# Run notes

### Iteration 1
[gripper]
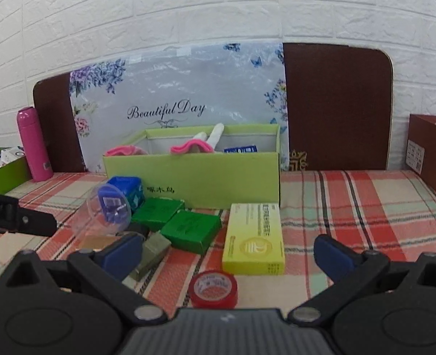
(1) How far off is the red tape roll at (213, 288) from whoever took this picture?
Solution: roughly 0.244 metres
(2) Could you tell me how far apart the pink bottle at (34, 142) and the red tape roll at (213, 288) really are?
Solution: roughly 0.609 metres
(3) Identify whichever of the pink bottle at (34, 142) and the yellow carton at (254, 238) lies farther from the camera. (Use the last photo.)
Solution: the pink bottle

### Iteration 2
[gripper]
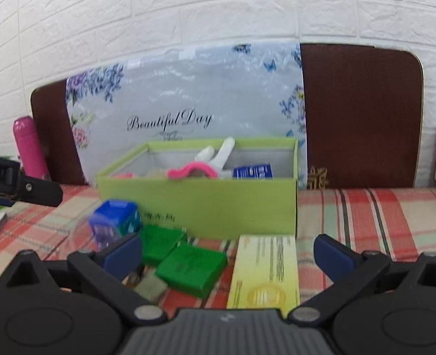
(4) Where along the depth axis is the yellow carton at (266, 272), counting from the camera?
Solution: roughly 0.260 metres
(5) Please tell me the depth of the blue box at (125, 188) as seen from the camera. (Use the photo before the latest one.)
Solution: roughly 0.375 metres

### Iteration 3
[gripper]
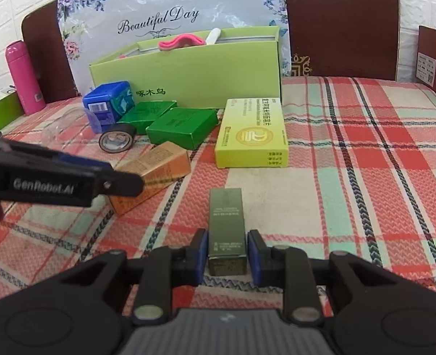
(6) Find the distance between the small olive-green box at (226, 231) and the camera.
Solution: roughly 0.141 metres
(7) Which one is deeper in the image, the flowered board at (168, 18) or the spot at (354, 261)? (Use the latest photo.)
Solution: the flowered board at (168, 18)
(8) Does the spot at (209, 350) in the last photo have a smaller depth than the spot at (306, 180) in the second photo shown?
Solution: yes
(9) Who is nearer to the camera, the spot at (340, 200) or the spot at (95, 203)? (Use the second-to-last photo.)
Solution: the spot at (340, 200)
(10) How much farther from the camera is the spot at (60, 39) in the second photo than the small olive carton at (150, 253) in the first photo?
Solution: 0.204 metres
